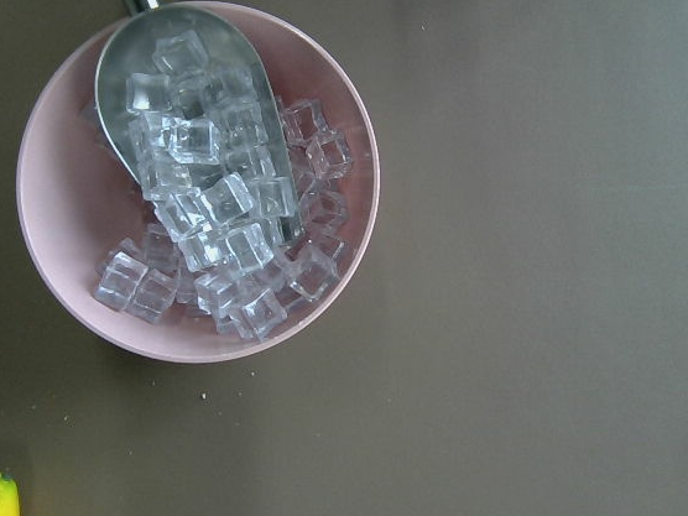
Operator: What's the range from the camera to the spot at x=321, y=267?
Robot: 32.8 centimeters.
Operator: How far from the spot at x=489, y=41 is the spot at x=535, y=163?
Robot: 9.5 centimeters.
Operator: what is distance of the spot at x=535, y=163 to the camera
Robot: 41.0 centimeters.
